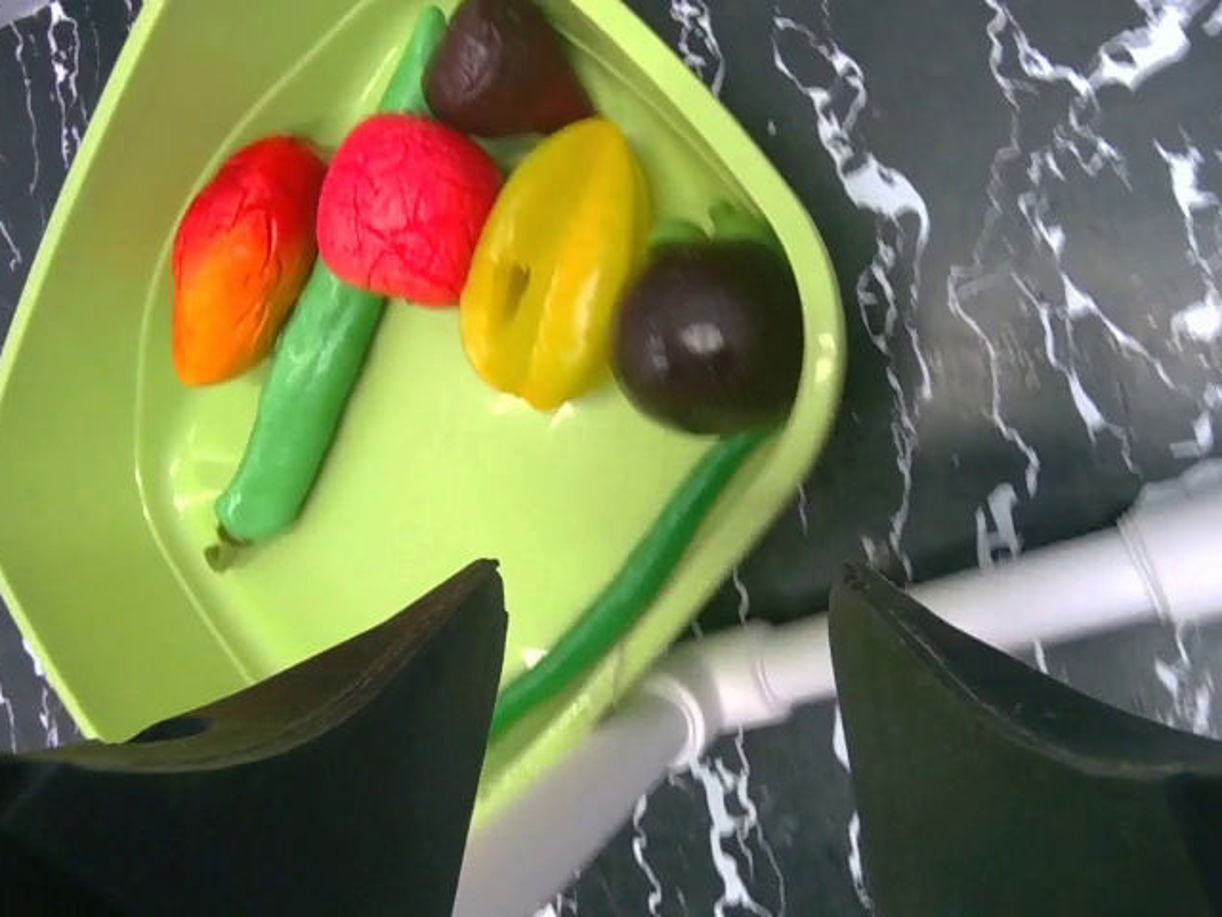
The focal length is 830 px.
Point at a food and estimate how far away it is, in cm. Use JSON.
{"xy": [243, 243], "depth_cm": 31.6}
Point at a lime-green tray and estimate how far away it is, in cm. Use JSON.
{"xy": [463, 478], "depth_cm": 34.7}
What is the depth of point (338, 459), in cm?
37.4
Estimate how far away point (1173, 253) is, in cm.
23.7
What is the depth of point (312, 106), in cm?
33.3
